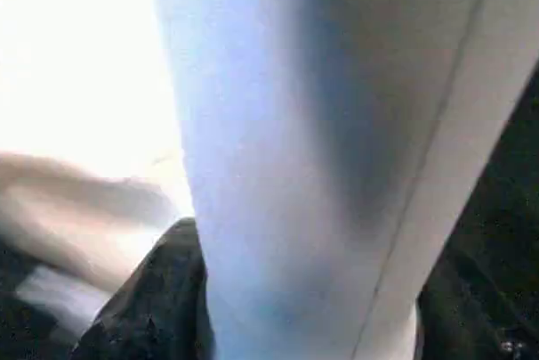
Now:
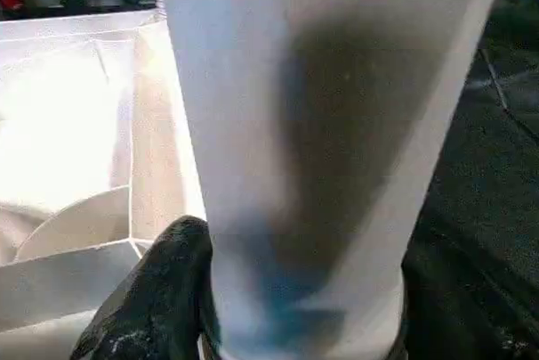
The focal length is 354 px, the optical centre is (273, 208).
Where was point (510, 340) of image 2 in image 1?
on the gripper
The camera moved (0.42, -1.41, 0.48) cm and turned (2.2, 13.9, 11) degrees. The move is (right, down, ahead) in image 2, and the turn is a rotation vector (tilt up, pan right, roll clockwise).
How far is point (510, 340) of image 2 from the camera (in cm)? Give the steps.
Match in image 1: it moves with the camera, so can't triangulate
Estimated depth ≈ 5.7 cm
